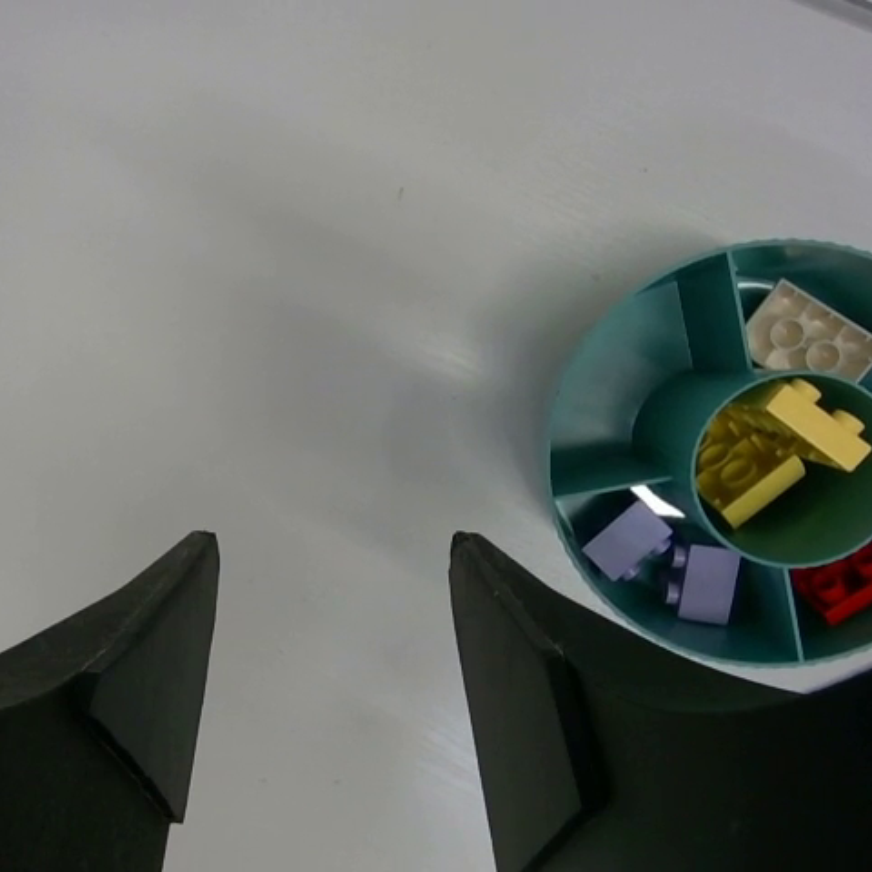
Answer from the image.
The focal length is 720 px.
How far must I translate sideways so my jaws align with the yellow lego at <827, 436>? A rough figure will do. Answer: 16 centimetres to the right to line up with the yellow lego at <827, 436>.
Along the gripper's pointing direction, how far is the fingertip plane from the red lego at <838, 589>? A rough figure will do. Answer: Something like 4 centimetres.
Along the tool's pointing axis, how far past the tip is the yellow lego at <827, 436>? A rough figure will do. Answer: 7 centimetres.
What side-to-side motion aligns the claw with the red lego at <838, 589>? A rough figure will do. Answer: Best guess: 18 centimetres to the right.
